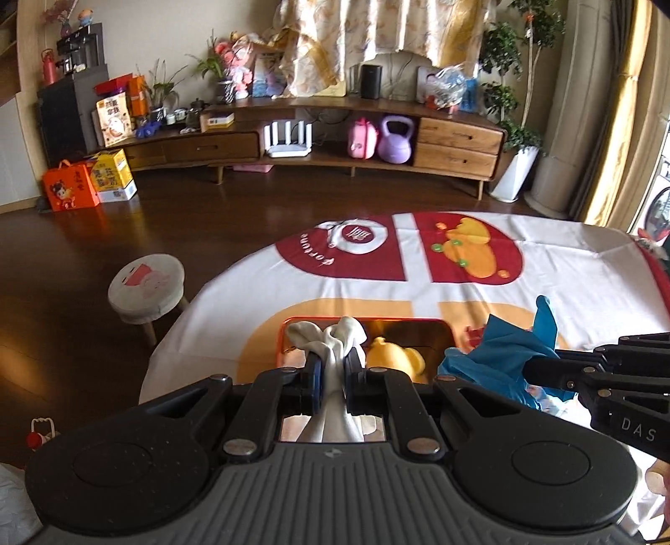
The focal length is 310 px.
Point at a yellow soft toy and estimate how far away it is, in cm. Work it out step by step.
Pixel: (392, 354)
Edges: (368, 350), (425, 367)
Apparent size = √((425 − 368)² + (367 − 350)²) = 59 px
Real size ≈ 6.0 cm
Depth = focal length × real size ÷ apparent size = 310 × 6.0 ÷ 59 = 31.5 cm
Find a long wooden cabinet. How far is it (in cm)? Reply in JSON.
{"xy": [335, 143], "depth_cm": 177.0}
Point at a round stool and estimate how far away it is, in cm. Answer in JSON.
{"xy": [147, 285], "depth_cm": 85.0}
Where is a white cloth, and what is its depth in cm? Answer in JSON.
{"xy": [331, 336], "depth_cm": 14.2}
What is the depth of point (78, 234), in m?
1.373
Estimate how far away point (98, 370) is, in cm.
84.0
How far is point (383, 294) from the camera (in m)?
0.435
